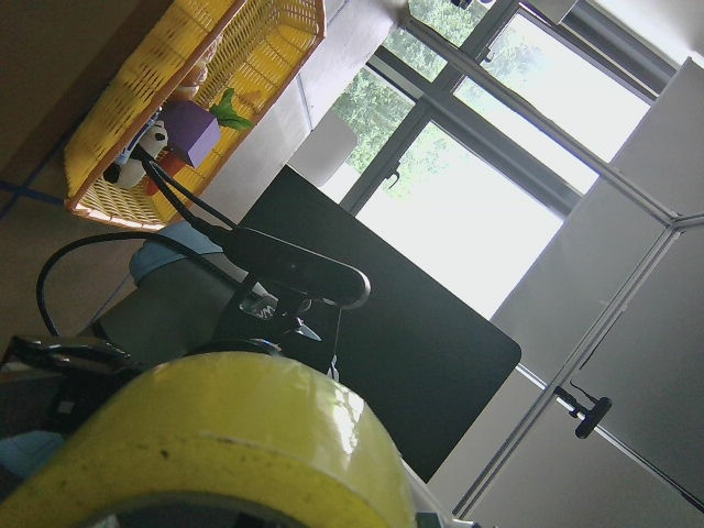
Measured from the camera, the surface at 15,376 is 18.0 cm away.
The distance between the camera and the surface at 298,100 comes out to 112.1 cm.
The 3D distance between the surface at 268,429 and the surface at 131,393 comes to 3.7 cm.
